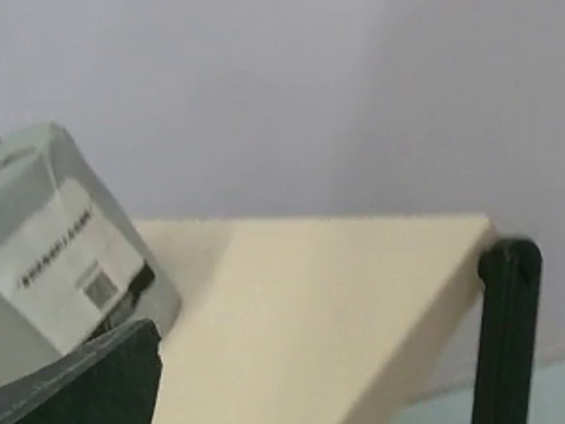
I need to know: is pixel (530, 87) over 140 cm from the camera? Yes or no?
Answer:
No.
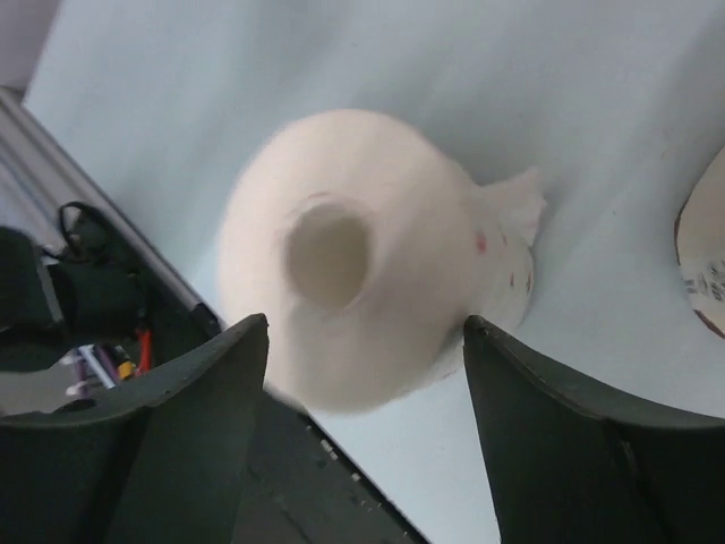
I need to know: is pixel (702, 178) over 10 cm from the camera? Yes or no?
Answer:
Yes.
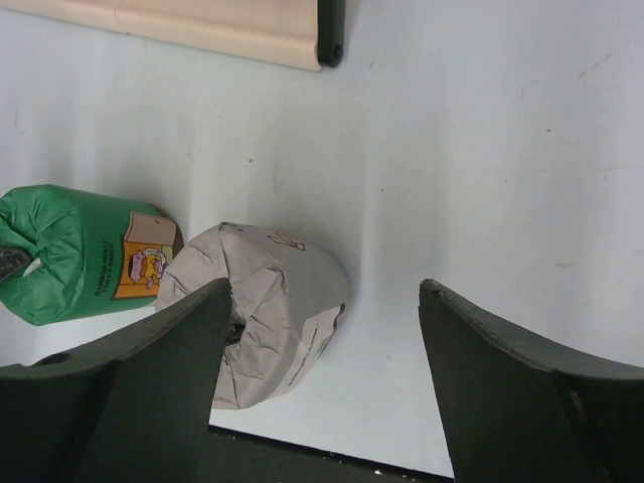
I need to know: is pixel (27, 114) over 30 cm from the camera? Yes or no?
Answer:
Yes.
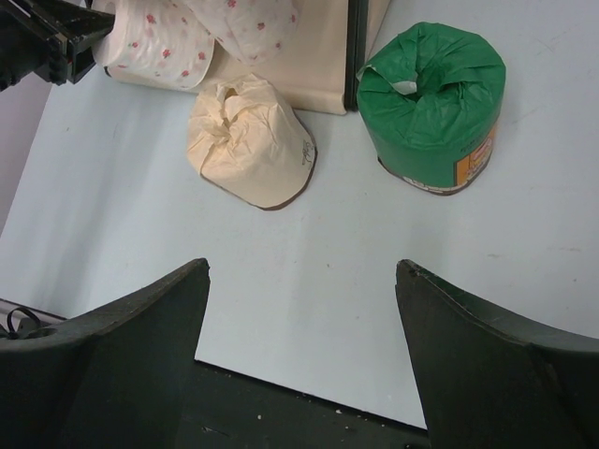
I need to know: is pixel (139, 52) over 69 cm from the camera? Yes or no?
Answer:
No.
